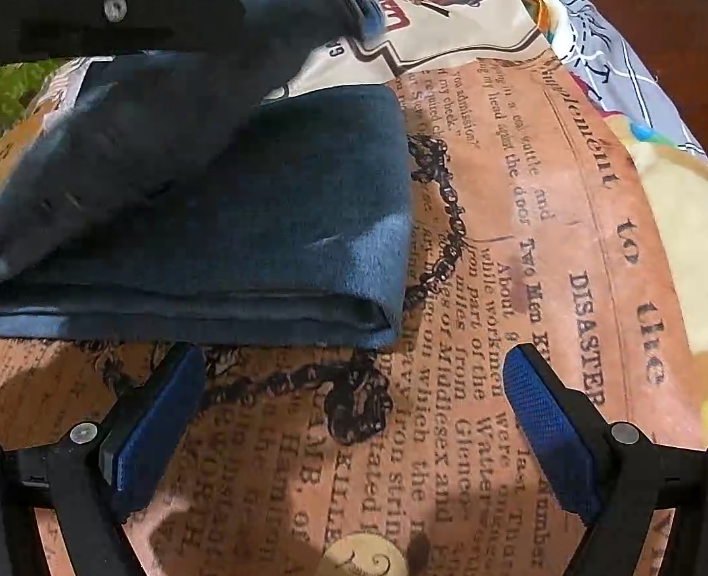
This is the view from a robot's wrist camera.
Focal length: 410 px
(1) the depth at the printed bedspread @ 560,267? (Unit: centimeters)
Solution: 18.0 centimeters.
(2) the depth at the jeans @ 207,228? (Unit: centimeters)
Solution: 15.7 centimeters.
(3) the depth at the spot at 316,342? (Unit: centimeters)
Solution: 15.1 centimeters.
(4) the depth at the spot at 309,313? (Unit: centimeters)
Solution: 14.4 centimeters.
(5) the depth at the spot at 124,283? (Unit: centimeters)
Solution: 14.5 centimeters.
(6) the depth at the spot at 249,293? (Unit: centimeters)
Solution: 14.2 centimeters.
